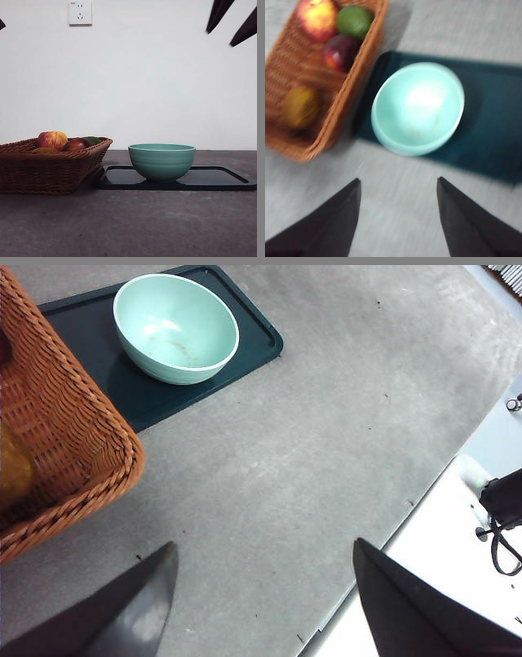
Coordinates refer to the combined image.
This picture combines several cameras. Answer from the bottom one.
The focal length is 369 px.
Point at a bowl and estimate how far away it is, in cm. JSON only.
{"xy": [175, 326], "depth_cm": 42.3}
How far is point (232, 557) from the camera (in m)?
0.341
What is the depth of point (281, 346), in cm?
48.2
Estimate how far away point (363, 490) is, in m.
0.435
